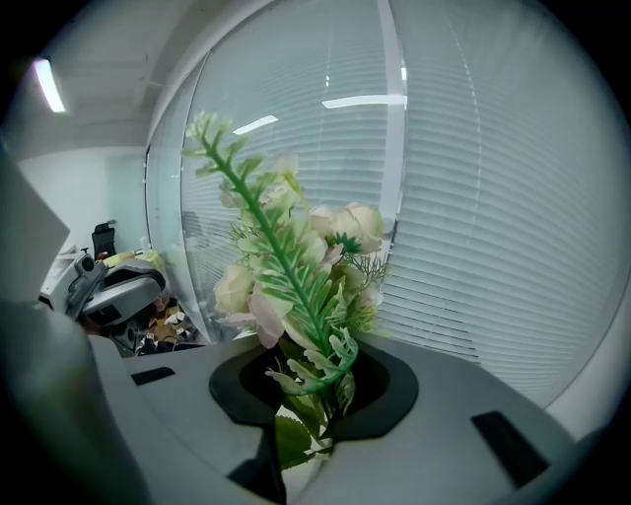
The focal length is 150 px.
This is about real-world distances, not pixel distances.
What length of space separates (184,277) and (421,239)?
1.364 m

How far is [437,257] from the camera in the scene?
0.753 feet

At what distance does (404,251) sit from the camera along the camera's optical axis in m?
0.257

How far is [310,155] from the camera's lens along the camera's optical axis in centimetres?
30.3

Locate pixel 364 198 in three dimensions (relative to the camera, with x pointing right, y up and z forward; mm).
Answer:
(94, 103, 274)

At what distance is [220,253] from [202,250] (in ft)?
0.624

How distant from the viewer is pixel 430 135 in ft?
0.604

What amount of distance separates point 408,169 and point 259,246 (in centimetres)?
28.3

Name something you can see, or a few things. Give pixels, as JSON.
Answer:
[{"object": "flowers", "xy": [295, 265]}]

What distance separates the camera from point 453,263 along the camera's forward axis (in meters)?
0.216

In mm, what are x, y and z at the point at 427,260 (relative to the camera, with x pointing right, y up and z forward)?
(207, -17, 239)

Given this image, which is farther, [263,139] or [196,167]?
[196,167]

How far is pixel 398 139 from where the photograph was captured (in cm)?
20.3

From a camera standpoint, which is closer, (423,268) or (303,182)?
(423,268)

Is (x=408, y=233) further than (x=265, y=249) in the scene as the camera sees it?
Yes

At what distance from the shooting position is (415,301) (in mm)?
263

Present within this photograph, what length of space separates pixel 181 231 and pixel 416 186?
1138mm

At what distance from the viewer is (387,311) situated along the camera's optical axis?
0.963 feet
